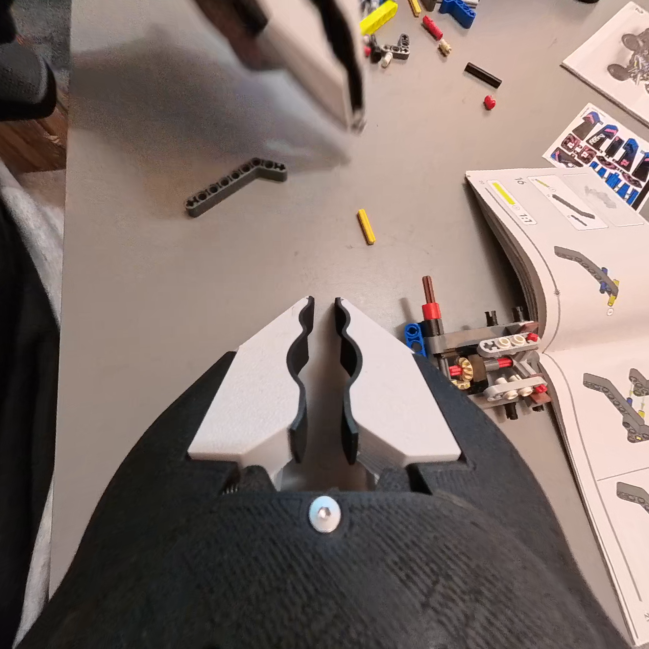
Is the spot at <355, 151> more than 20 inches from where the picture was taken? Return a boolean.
False
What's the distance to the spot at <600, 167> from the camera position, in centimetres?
~20.8 centimetres.
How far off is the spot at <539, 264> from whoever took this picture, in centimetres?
~15.1 centimetres.
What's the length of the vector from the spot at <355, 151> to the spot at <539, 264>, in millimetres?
~136 millimetres.
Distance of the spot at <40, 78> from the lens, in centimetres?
~23.1 centimetres.
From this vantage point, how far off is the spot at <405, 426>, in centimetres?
~7.0 centimetres.
